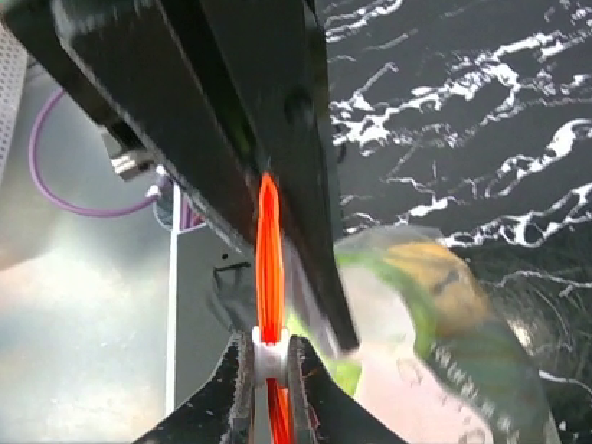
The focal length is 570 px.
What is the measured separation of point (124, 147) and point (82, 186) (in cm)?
47.8

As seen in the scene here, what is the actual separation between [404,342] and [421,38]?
1.317 feet

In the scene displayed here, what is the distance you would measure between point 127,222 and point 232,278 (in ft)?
0.510

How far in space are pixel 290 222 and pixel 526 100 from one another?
36.6 centimetres

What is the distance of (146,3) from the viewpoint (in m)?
0.114

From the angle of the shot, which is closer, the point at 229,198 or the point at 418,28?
the point at 229,198

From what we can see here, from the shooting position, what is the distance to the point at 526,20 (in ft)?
1.606

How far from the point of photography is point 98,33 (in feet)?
0.377

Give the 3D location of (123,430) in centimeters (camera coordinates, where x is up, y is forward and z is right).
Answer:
(-18.0, 46.9, -15.0)

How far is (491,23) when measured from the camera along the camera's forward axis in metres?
0.503

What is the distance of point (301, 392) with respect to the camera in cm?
9.9

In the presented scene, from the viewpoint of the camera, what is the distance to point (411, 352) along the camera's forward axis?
0.630 feet

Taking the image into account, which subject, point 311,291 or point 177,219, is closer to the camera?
point 311,291

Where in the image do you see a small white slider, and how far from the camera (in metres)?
(270,352), 0.137 metres

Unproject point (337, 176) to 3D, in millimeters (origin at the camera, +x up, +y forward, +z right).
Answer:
(38, 488, 35)

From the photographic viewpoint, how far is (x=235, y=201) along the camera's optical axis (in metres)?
0.150

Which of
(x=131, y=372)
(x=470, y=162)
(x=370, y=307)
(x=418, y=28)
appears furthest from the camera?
(x=418, y=28)

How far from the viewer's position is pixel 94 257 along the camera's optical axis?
1.891 ft
